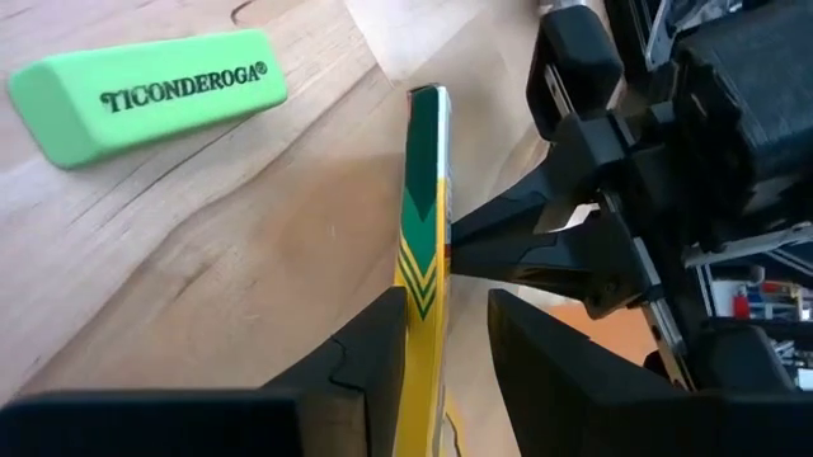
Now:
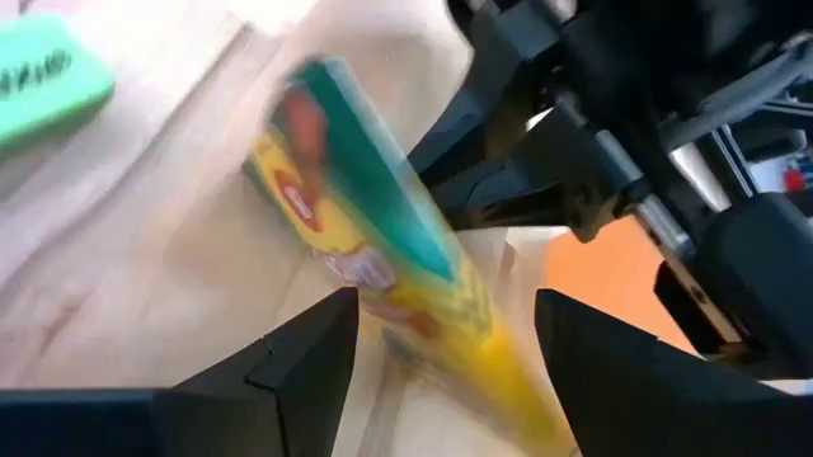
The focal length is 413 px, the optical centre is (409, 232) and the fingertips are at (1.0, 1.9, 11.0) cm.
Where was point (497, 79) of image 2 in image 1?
[571, 172]
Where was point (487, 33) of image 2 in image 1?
[569, 133]
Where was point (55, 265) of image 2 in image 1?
[203, 228]
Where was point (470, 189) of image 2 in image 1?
[524, 251]
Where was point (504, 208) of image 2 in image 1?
[540, 273]
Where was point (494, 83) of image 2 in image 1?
[569, 175]
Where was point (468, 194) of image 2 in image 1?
[521, 255]
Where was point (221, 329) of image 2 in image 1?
[304, 309]
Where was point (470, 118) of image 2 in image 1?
[538, 195]
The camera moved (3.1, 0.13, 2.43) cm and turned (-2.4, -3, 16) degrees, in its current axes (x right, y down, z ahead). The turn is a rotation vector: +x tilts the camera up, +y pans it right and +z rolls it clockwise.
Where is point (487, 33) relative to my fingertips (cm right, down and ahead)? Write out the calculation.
In image 1: (569, 133)
Lens distortion: small
With the camera's turn undone = (569, 133) rotated by (2.4, 3, -16) degrees = (559, 68)
Disparity in x = 559 − 487 = 72 px
Pixels from centre = 559 − 409 = 150 px
Depth = (focal length × move right − pixels from centre × move ahead) / disparity = (413 × 3.1 − 150 × 2.43) / 72 = (1280.3 − 364.5) / 72 = 915.8 / 72 = 12.7 cm
Right of the camera = (x − centre x) × depth / focal length = (487 − 409) × 12.7 / 413 = 2.4 cm
Down from the camera = (y − centre y) × depth / focal length = (33 − 232) × 12.7 / 413 = -6.1 cm
From the fingertips = (right, down, depth) − fingertips = (2.4, -6.1, 12.7) − (1.0, 1.9, 11.0) = (1.4, -8.0, 1.7) cm
Between the fingers? no
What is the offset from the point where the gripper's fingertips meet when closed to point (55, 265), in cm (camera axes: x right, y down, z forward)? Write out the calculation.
In image 1: (203, 228)
Lens distortion: small
With the camera's turn undone = (203, 228) rotated by (2.4, 3, -16) degrees = (234, 264)
Disparity in x = 234 − 55 = 179 px
Pixels from centre = 234 − 409 = -175 px
Depth = (focal length × move right − pixels from centre × move ahead) / disparity = (413 × 3.1 − (-175) × 2.43) / 179 = (1280.3 − (-425.25)) / 179 = 1705.55 / 179 = 9.5 cm
Right of the camera ≈ -8.3 cm
Down from the camera ≈ 0.8 cm
From the fingertips = (right, down, depth) − fingertips = (-8.3, 0.8, 9.5) − (1.0, 1.9, 11.0) = (-9.3, -1.1, -1.5) cm
Between the fingers? no
